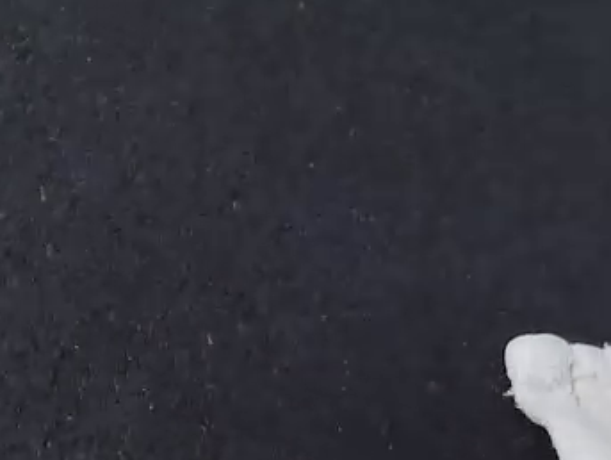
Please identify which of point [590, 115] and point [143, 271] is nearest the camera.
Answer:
Point [143, 271].
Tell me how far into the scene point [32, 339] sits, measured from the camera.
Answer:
188 mm.
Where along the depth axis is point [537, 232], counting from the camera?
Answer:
214 mm.
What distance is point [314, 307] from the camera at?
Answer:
199 mm.
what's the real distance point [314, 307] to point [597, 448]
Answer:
64 mm.
